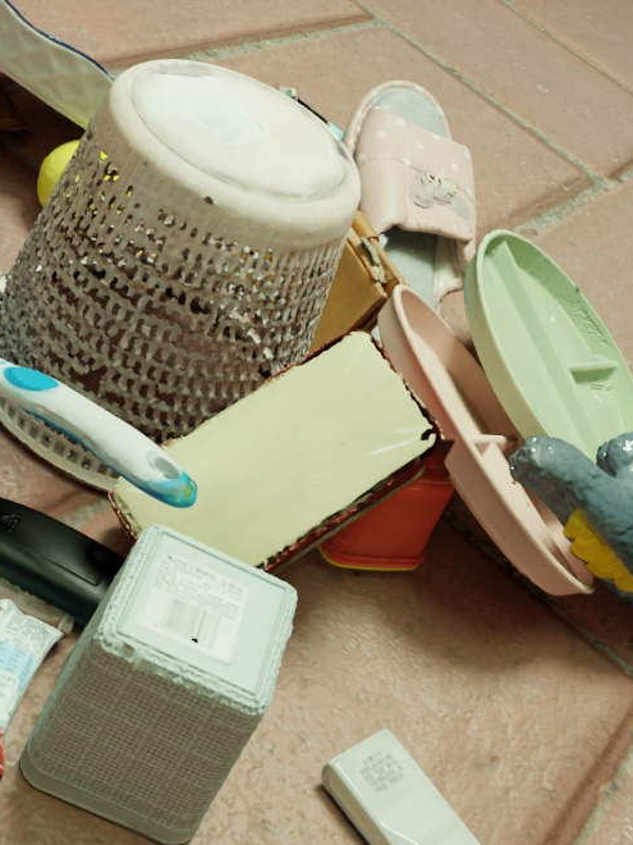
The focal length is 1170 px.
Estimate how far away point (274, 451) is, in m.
0.587
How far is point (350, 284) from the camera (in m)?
0.819
